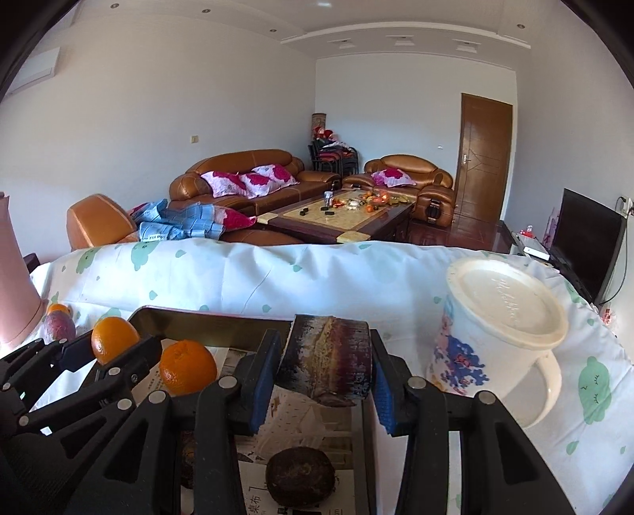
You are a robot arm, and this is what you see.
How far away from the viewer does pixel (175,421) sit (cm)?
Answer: 6.1 cm.
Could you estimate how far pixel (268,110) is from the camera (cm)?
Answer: 298.5 cm.
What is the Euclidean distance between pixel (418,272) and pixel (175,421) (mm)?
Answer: 231 mm.
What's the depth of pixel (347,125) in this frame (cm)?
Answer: 373.0 cm.
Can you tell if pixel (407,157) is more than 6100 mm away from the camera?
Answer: No.
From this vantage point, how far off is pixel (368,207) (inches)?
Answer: 68.4 in.
